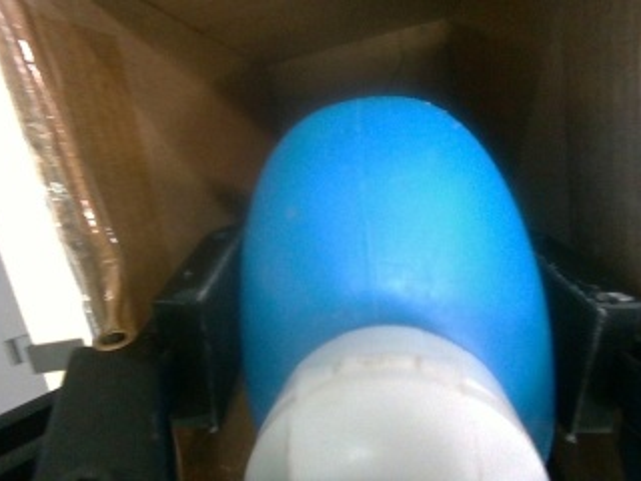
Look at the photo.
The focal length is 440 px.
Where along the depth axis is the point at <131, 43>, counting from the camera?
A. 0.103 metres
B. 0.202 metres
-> A
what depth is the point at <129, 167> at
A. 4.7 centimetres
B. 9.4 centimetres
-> B
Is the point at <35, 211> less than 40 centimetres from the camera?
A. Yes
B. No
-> A
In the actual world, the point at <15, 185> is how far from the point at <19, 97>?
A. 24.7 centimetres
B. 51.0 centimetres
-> A
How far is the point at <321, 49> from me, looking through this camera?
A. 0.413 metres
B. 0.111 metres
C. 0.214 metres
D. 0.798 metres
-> C
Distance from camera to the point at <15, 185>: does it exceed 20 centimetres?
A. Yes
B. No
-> A
